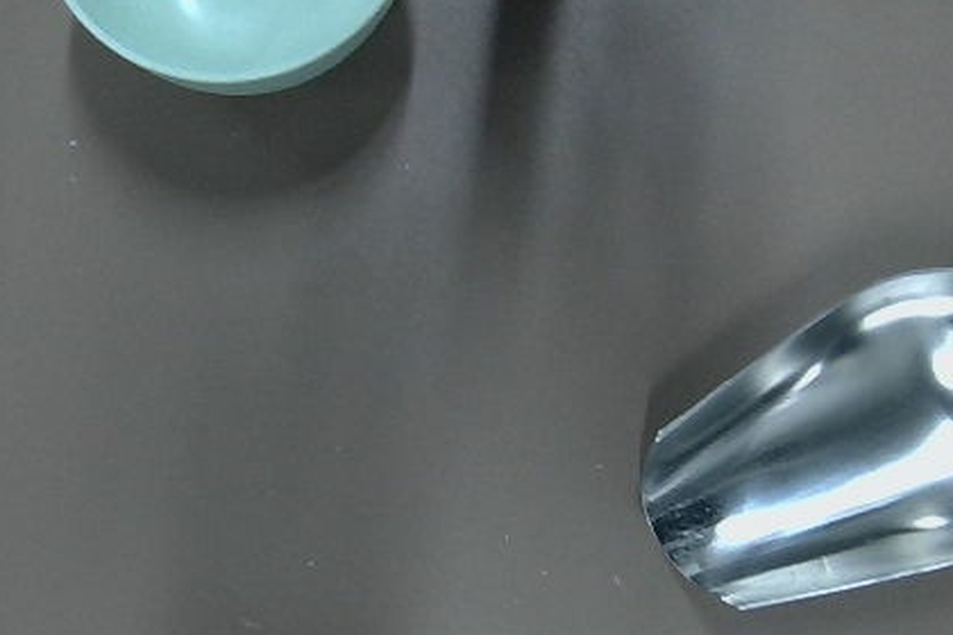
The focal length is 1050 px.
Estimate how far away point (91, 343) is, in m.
0.41
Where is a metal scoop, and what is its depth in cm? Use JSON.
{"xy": [874, 445], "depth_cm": 36.4}
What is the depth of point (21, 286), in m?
0.41
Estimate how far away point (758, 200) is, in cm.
39.5
